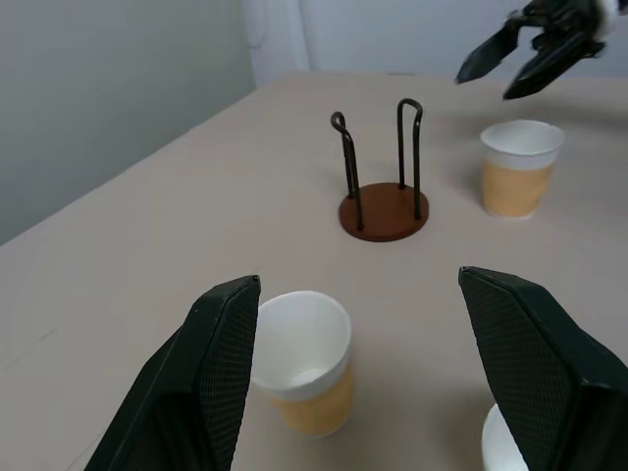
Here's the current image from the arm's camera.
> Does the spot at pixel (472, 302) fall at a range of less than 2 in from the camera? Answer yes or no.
No.
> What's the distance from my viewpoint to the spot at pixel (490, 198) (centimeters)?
38.6
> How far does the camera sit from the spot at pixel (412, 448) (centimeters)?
24.5
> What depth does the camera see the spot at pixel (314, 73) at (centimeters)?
85.2
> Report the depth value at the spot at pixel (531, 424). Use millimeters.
70
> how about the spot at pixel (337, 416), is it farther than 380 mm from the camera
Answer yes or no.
No.
